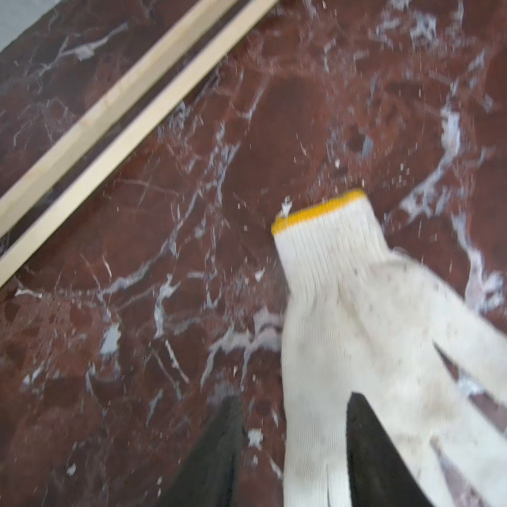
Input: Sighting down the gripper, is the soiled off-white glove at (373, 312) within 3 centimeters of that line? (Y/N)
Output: N
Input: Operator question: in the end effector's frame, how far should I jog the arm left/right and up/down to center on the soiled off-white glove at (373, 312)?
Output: right 5.0 centimeters, down 3.4 centimeters
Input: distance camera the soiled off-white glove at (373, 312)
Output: ~18.6 centimeters
